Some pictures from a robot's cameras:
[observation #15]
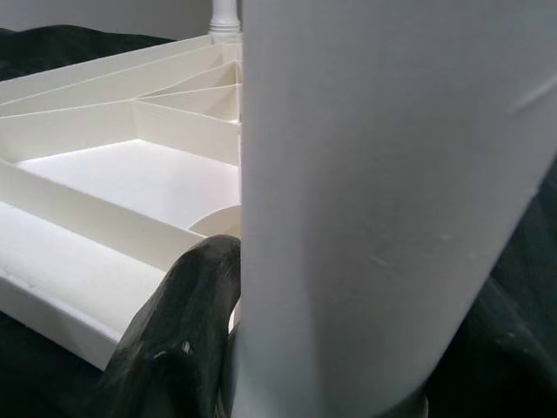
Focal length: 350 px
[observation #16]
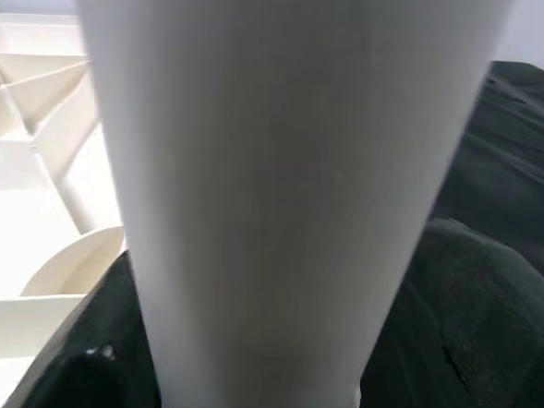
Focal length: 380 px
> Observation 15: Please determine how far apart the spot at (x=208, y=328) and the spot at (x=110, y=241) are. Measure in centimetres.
14.7 centimetres
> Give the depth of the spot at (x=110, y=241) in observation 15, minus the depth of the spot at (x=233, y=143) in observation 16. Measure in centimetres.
14.2 centimetres
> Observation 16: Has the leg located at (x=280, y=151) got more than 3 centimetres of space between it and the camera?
Yes
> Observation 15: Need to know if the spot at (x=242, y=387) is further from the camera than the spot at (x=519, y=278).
No
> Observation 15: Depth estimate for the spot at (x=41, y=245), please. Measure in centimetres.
19.0 centimetres
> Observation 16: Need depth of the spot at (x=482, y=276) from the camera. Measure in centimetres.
6.4 centimetres
